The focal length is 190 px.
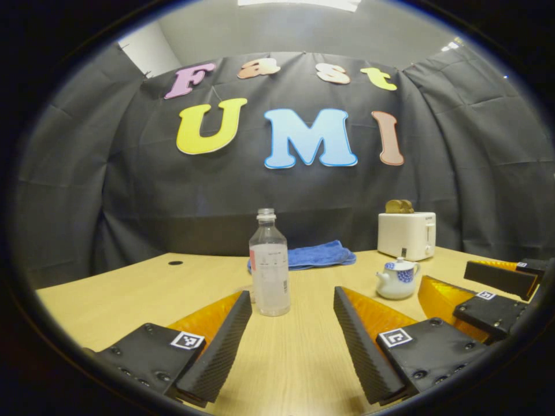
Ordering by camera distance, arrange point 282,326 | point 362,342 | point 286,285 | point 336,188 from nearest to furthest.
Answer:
point 362,342, point 282,326, point 286,285, point 336,188

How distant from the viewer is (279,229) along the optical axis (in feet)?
2.40

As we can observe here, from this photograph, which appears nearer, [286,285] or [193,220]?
[286,285]

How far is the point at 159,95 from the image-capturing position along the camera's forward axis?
2.544 feet

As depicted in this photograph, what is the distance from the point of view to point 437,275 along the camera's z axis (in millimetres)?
313

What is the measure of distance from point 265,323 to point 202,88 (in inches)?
47.08

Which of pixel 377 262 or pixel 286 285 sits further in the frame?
pixel 377 262

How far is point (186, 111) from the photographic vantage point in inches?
30.04

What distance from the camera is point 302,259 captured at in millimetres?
589

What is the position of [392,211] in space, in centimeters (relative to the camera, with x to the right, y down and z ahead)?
(43.7, 1.2, 60.8)

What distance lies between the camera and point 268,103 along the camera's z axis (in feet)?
2.48

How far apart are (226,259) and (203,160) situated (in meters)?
0.49

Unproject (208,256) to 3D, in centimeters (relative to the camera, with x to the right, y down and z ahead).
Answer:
(-30.6, 24.1, 75.5)

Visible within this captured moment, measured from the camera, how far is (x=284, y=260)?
0.30 metres

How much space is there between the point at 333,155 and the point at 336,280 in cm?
56.4

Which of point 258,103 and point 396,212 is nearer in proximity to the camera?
point 396,212

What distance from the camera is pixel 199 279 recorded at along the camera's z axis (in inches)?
18.75

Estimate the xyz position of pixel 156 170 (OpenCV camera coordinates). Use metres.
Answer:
(-0.590, -0.208, 0.747)

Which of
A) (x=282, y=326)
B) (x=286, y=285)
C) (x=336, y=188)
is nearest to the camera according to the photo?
(x=282, y=326)

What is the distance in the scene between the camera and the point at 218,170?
0.74 metres

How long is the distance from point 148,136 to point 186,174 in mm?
405

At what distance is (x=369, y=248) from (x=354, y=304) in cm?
72.5

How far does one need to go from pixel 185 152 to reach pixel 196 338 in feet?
2.85
